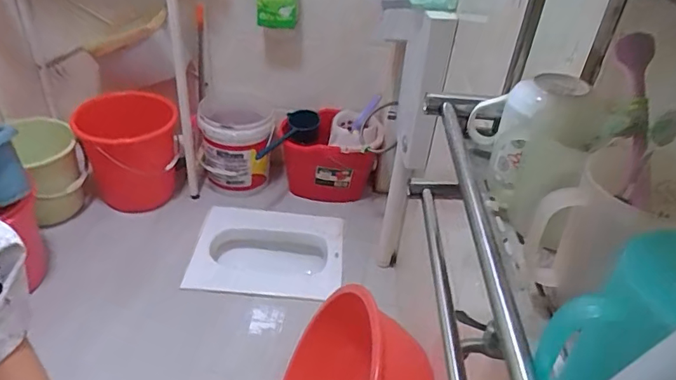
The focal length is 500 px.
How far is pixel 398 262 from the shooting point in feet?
5.81

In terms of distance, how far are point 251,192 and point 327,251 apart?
0.40 metres

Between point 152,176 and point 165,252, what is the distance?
36.8 cm

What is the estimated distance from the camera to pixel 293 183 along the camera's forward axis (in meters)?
1.96

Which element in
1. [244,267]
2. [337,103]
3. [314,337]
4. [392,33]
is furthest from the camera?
[337,103]

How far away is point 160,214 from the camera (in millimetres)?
2010

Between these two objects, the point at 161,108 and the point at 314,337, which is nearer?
the point at 314,337

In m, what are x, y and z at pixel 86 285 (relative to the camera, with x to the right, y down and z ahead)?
(-0.971, 0.370, 1.939)

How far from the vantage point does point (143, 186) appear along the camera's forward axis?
1762mm

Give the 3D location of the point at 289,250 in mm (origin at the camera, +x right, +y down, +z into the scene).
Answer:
(-182, 225, 1877)

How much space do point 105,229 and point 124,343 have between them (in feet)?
1.49

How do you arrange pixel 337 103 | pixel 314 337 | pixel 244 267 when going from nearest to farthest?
pixel 314 337, pixel 244 267, pixel 337 103

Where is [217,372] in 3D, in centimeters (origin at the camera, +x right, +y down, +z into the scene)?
(-43.8, 66.5, 182.7)

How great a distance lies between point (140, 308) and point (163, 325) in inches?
4.47

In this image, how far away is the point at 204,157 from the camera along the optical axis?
197.0 cm

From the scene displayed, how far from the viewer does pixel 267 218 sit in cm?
191.1

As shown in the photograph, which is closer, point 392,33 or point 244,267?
point 392,33

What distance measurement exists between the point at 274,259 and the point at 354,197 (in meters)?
0.41

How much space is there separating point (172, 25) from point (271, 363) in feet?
3.98

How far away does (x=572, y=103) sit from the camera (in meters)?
0.40

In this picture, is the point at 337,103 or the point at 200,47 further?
the point at 337,103

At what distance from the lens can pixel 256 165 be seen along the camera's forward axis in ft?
6.13

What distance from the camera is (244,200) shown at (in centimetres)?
197.3
